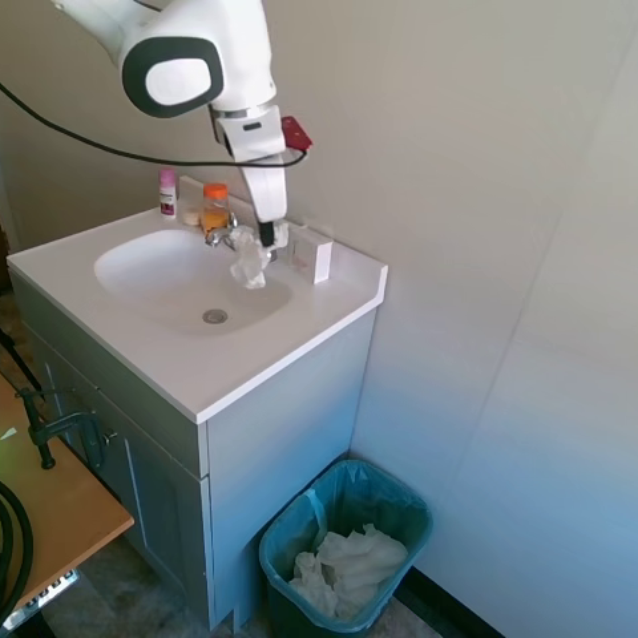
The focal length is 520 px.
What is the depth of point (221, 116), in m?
0.626
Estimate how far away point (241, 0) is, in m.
0.547
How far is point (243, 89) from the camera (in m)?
0.601
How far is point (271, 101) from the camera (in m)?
0.623
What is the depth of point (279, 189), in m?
0.626
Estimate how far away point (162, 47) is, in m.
0.540
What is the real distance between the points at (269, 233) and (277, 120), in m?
0.182
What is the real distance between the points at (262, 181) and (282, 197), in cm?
3.2
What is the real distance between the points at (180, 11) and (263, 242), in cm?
32.2
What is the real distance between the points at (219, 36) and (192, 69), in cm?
4.8
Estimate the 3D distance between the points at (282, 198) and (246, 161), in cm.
6.1
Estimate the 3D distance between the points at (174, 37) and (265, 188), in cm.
18.4
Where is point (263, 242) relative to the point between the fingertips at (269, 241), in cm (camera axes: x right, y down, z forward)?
-0.8, 0.3, -1.0
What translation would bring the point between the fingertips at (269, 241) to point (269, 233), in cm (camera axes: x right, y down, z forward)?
0.0, -0.8, -2.2
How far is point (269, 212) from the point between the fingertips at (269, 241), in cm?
14.7
